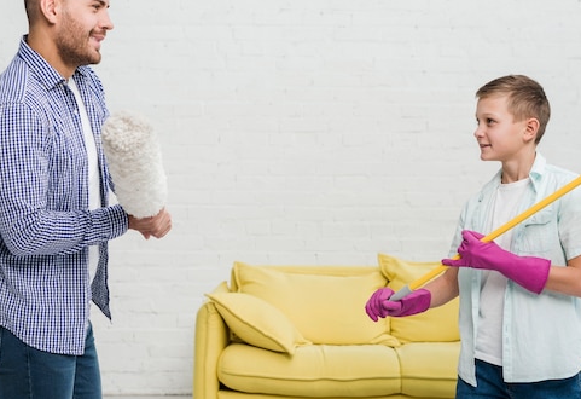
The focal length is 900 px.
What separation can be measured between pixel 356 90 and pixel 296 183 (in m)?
0.58

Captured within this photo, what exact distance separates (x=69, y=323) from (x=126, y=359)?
9.78ft

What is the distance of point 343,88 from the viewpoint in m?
4.72

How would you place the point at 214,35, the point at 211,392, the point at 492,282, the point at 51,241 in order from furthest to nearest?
the point at 214,35 > the point at 211,392 > the point at 492,282 > the point at 51,241

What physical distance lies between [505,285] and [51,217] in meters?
1.09

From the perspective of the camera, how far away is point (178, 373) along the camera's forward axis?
4.77 m

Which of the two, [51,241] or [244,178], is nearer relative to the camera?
[51,241]

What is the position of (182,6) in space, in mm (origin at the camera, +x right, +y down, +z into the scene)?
(-558, -1000, 4692)

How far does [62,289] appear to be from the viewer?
73.7 inches

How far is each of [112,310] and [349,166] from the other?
1.44 m

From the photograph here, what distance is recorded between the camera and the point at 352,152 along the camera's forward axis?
4.73m

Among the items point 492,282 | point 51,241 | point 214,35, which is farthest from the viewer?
point 214,35

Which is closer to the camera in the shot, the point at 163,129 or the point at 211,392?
the point at 211,392

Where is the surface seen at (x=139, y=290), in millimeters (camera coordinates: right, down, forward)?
(-789, 477, 4745)

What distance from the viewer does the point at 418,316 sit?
408 centimetres

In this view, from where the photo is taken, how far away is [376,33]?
4.71 metres

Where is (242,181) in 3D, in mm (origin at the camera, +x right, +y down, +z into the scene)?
(-253, -92, 4746)

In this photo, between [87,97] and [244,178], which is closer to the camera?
[87,97]

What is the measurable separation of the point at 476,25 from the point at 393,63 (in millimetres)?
477

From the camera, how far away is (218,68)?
4.72 metres

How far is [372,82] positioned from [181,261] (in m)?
1.37

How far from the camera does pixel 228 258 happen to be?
476 cm

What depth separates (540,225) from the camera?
2163 millimetres
